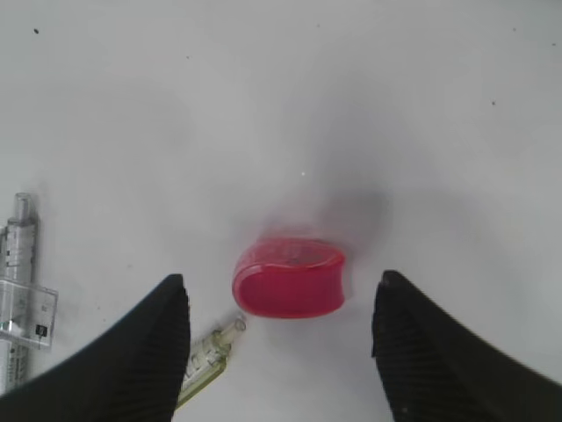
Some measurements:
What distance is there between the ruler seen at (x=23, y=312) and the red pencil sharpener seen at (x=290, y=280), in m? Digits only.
0.125

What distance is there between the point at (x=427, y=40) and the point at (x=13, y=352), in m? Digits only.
0.218

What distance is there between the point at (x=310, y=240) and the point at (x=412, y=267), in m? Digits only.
0.042

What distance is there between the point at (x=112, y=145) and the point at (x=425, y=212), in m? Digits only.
0.130

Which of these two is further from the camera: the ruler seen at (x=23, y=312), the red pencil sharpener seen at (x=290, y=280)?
ruler

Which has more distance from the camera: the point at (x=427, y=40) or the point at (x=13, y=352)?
point at (x=13, y=352)

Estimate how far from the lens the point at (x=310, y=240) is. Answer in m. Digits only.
0.175

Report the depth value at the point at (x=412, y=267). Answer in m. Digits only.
0.172

